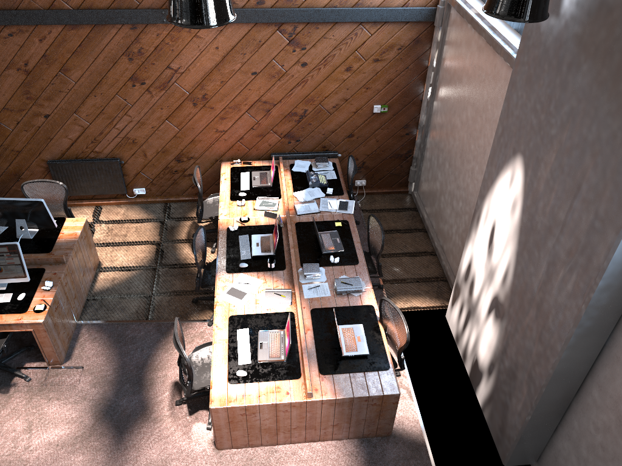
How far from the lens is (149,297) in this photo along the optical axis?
6820 millimetres

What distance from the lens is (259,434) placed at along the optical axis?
16.9 feet

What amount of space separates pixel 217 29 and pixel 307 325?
12.9 feet

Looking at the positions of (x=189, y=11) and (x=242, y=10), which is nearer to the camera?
(x=189, y=11)

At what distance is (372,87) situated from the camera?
7.55m

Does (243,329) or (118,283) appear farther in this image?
(118,283)

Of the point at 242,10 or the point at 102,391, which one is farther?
the point at 242,10

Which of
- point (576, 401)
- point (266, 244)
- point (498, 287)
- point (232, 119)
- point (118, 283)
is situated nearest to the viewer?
point (576, 401)

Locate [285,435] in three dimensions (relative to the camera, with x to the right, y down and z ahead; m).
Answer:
(-0.25, 1.96, 5.20)

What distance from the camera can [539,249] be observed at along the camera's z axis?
13.9ft

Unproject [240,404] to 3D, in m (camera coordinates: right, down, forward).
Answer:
(-0.63, 1.54, 4.83)

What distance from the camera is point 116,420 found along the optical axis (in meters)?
5.47

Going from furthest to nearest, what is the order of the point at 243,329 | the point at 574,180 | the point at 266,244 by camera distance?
the point at 266,244, the point at 243,329, the point at 574,180

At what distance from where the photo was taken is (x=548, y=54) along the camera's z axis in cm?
398

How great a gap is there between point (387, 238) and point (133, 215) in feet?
12.5

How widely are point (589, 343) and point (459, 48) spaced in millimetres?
4023

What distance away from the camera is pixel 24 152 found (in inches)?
301

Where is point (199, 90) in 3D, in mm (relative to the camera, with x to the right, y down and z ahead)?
(-1516, -1937, 7325)

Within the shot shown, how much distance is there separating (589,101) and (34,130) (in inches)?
272

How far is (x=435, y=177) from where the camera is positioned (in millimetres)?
7645

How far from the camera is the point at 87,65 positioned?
6958 mm

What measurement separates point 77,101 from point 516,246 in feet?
19.3

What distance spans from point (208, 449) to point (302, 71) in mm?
4843
